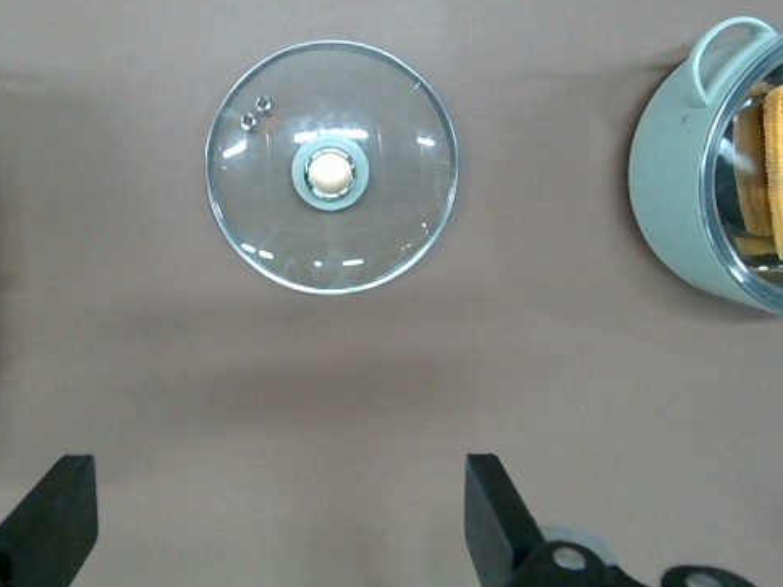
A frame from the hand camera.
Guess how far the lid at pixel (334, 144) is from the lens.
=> Looks like 0.561 m.
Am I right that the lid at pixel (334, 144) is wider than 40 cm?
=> Nope
